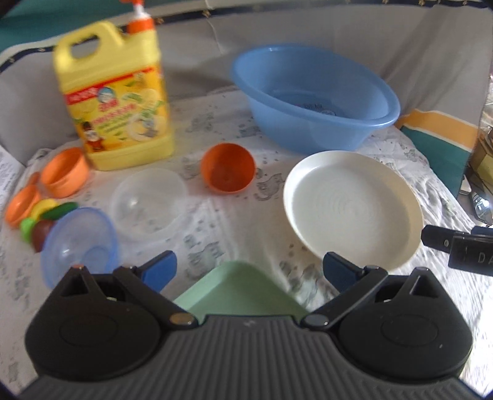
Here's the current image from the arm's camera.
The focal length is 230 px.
<question>Looking at this photo's reflection in a mirror, which side of the picture is the yellow detergent jug on, left or right?</question>
<answer>right</answer>
<question>After spinning the image a half circle, would the yellow detergent jug lie left or right of centre?</question>
<answer>right</answer>
<question>To set a cup down as far from the large white plate near (346, 204) as possible, which side of the image should it go on, right or left?</question>
<answer>left</answer>
<question>If both were equally far from the lens, would the orange cup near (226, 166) block less of the view behind it than the small blue bowl near (314, 100)?</question>
<answer>yes</answer>
